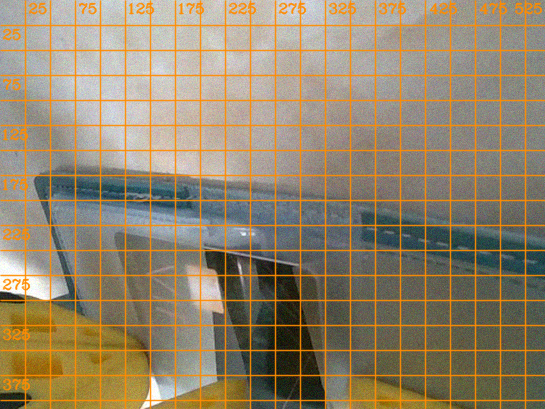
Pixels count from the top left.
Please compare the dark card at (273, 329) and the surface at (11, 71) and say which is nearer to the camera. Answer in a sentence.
Comparing the dark card at (273, 329) with the surface at (11, 71), the nearer to the camera is the dark card at (273, 329).
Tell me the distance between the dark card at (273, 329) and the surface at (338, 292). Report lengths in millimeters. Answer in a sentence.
The surface at (338, 292) lies at a distance from the dark card at (273, 329) of about 18mm.
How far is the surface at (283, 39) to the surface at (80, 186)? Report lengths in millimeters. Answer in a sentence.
Measured point to point, the surface at (283, 39) and the surface at (80, 186) are 70mm apart.
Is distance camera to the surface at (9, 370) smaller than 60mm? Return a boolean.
False
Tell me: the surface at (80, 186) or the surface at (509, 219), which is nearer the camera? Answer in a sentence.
Out of the surface at (80, 186) and the surface at (509, 219), closest to the camera is the surface at (509, 219).
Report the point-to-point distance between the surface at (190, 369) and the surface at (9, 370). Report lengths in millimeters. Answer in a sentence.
Measured in 3D, the distance from the surface at (190, 369) to the surface at (9, 370) is 40mm.
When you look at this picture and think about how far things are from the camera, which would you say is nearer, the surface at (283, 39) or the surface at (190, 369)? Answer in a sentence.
Of the surface at (283, 39) and the surface at (190, 369), the camera is closer to the surface at (283, 39).
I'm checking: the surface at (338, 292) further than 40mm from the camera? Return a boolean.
True
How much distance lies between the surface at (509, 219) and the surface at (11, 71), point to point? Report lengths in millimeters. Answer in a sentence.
A straight line from the surface at (509, 219) to the surface at (11, 71) would be 126mm long.
